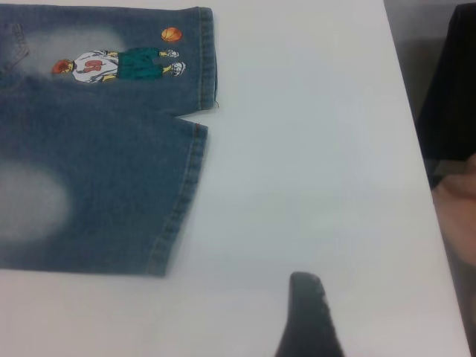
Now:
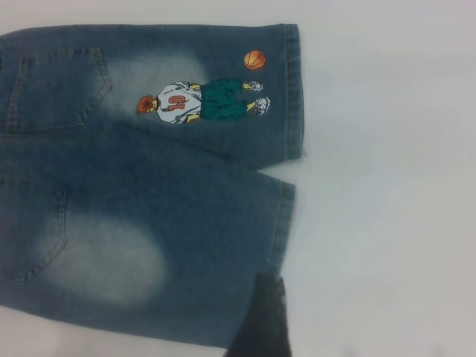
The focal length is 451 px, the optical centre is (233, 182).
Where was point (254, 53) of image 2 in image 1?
[171, 29]
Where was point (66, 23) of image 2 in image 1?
out of view
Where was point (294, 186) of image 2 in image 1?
[206, 127]
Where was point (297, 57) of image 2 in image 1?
[211, 32]
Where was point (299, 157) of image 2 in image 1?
[212, 107]
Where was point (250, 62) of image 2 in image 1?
[167, 36]
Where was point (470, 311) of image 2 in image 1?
[373, 225]
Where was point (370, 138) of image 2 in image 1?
[278, 92]
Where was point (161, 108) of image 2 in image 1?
[76, 71]
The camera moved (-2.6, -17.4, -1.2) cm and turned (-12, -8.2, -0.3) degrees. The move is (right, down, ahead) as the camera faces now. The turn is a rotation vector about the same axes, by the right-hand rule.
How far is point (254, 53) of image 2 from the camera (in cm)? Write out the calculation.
Match in image 1: (171, 29)
Lens distortion: small
With the camera's turn undone = (171, 29) rotated by (12, 8.2, 0.3) degrees = (234, -84)
Shift in y = -84 - 53 = -137 px
Pixels from centre = -84 - 182 = -266 px
Depth = (focal length * move down - pixels from centre * move ahead) / shift = (451 * (-17.4) - (-266) * (-1.2)) / (-137) = (-7847.4 - 319.2) / (-137) = -8166.6 / (-137) = 59.6 cm
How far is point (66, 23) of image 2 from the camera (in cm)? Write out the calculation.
Match in image 1: out of view, so can't triangulate
Estimated depth: about 67.3 cm
